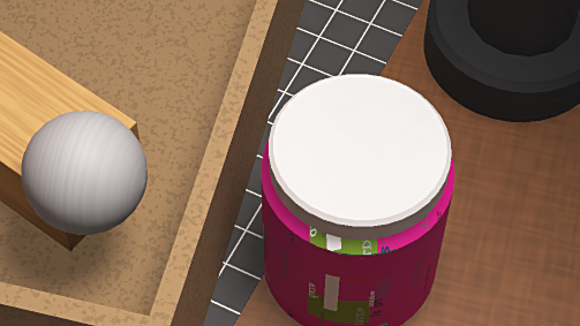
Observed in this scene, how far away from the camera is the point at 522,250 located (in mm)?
669

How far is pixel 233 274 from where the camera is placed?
66.0 cm

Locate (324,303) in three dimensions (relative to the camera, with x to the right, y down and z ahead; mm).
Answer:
(16, 65, 608)

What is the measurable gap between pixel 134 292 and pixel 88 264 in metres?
0.028

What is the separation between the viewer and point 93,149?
0.576 metres

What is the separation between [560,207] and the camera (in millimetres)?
683

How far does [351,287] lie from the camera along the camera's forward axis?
1.934 feet

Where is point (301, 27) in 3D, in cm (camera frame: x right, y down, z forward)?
(0.7, -7.7, 74.5)

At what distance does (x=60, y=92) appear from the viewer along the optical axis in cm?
65.5

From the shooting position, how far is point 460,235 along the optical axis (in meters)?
0.673

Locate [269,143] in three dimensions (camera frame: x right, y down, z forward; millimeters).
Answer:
(-9, -8, 573)

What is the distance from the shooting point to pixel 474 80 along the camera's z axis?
689mm

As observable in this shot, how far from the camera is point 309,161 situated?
565 millimetres
